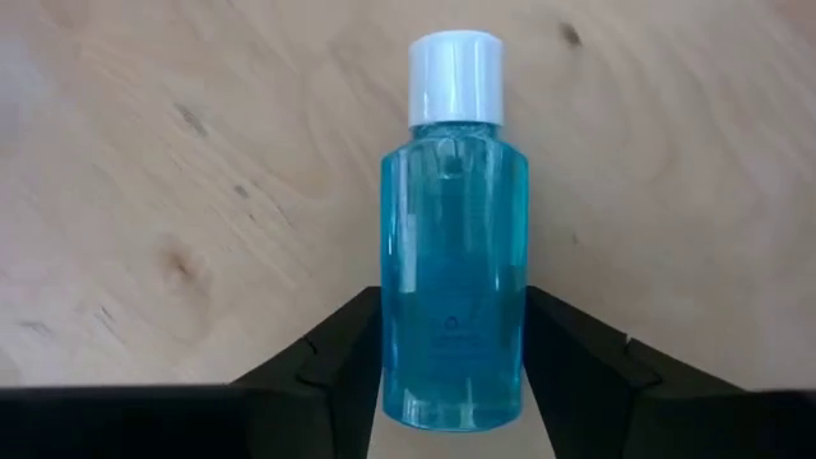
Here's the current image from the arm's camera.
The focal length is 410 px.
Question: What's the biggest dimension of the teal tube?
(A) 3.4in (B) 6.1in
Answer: (A) 3.4in

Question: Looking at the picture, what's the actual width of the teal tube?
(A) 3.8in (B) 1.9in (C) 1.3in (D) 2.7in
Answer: (C) 1.3in

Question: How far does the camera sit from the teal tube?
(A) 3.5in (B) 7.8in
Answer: (A) 3.5in

